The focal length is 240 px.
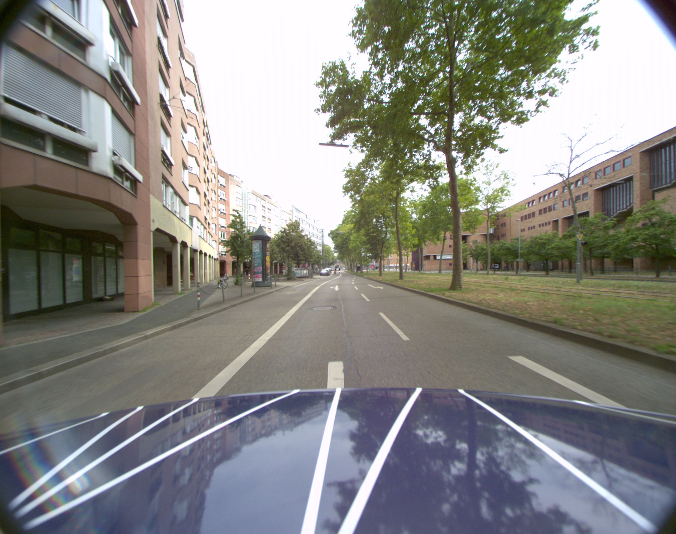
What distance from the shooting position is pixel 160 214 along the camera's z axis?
1126 cm

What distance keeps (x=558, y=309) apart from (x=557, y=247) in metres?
30.8

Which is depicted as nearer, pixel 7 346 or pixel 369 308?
pixel 7 346

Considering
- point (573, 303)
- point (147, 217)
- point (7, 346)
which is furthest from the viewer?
point (147, 217)

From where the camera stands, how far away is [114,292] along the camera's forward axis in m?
12.6

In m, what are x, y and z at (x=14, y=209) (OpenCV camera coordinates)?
(-8.94, -1.64, 6.53)

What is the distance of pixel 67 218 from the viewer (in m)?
7.32

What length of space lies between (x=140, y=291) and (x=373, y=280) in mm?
22671

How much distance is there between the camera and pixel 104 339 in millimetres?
5750

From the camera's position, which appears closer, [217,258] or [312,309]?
[312,309]

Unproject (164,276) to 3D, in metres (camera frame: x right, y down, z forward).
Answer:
(-14.80, 0.56, 20.15)

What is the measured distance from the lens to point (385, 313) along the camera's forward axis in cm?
847

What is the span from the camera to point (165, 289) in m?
19.7

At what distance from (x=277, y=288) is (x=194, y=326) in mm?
12468

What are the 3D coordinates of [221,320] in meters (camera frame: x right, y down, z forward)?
(-4.11, 1.78, 8.29)

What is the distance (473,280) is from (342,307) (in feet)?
59.0

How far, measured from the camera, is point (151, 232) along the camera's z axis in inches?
398

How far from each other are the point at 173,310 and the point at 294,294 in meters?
7.38

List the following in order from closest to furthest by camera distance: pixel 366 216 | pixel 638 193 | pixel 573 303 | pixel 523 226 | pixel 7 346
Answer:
pixel 7 346, pixel 573 303, pixel 366 216, pixel 638 193, pixel 523 226

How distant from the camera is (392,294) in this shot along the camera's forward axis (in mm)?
14247

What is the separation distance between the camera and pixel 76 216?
7333 mm

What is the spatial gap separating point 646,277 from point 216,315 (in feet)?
126

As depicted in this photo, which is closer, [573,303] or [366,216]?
[573,303]
